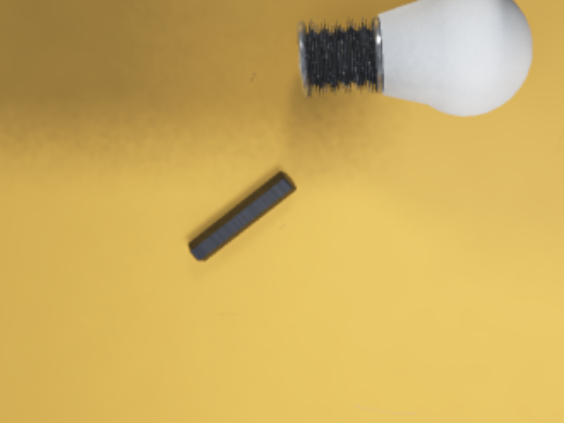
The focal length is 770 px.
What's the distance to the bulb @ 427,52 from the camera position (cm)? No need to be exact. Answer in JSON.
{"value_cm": 23}
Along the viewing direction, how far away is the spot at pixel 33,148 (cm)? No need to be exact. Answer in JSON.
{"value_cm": 29}
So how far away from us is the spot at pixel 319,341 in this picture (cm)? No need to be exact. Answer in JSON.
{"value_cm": 30}
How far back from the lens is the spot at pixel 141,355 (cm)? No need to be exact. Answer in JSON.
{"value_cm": 31}
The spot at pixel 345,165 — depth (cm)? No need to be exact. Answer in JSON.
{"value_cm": 28}
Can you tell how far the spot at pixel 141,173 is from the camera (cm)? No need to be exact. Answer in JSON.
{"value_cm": 29}
